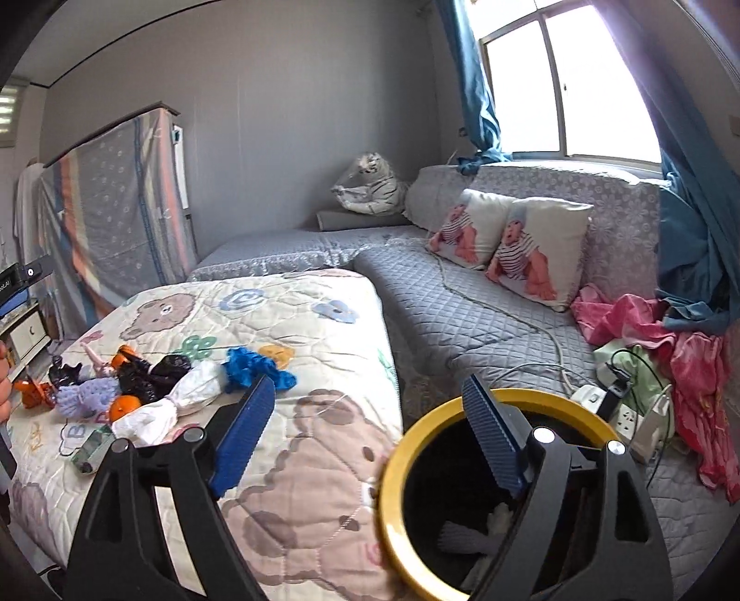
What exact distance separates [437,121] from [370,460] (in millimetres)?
2762

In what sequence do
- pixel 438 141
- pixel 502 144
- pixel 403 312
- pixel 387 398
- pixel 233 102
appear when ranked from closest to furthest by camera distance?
pixel 387 398, pixel 403 312, pixel 502 144, pixel 233 102, pixel 438 141

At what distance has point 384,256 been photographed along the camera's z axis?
50.58 inches

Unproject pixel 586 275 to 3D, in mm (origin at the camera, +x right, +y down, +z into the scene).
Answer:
(732, -84, 752)

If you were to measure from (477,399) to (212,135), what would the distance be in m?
2.601

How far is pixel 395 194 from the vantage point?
2156 millimetres

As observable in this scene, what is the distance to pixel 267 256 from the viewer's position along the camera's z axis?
4.708 feet

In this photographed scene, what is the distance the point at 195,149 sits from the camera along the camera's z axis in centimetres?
181.1

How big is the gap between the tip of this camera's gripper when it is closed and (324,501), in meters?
0.135

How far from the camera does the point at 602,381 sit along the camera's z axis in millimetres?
400

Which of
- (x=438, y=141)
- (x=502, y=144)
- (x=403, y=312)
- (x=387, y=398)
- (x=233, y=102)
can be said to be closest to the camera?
(x=387, y=398)

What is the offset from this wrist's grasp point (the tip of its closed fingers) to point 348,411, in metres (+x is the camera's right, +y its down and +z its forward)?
(-0.023, 0.079, 0.153)

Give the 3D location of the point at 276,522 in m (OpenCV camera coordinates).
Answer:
(-0.069, 0.164, 0.154)

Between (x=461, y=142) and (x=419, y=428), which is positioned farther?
(x=461, y=142)

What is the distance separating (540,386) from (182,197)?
2526 millimetres

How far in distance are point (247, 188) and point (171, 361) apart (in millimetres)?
2181

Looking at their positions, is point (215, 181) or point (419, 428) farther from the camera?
point (215, 181)

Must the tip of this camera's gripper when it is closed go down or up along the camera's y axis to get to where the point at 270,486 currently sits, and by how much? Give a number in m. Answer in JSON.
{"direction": "down", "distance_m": 0.114}

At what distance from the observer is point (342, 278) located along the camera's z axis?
641mm

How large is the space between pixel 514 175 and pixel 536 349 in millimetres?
985

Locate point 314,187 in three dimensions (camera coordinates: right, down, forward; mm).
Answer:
(-461, -944, 2222)

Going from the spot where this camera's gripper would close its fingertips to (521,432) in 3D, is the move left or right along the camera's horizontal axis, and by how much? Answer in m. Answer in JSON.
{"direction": "right", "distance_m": 0.046}

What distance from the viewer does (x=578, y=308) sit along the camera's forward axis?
26.15 inches

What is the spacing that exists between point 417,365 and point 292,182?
2012 millimetres

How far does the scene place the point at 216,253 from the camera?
163.7 centimetres

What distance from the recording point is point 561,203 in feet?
2.487

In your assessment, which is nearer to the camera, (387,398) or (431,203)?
(387,398)
